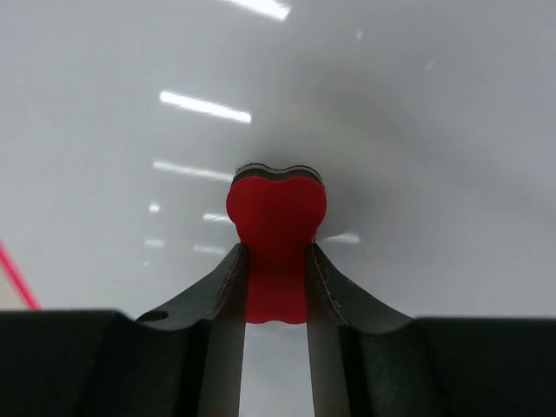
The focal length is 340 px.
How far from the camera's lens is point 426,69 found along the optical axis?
12.7 centimetres

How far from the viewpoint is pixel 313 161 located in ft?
0.494

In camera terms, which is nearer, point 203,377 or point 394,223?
point 203,377

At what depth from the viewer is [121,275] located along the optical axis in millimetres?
175

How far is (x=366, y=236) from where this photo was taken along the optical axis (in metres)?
0.161

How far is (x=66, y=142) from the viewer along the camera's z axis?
151 millimetres

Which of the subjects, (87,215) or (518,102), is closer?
(518,102)

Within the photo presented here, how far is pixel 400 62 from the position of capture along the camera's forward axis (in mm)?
128

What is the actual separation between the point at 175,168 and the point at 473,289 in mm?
153

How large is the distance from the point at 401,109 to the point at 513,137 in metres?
0.044

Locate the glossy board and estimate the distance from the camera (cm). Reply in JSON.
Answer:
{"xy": [417, 130], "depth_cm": 13.7}

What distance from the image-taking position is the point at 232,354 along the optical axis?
9.0 centimetres

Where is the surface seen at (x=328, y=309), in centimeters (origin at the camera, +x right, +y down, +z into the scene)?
(1.2, 2.2, 7.9)

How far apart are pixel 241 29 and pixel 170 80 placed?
3.5cm

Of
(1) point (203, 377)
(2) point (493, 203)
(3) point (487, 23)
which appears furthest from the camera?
(2) point (493, 203)

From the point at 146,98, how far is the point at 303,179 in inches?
2.99

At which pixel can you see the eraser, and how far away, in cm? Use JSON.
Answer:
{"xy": [276, 208], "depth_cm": 13.5}

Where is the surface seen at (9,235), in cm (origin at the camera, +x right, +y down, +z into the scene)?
(-13.4, 1.1, 16.6)

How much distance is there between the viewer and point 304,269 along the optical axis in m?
0.133
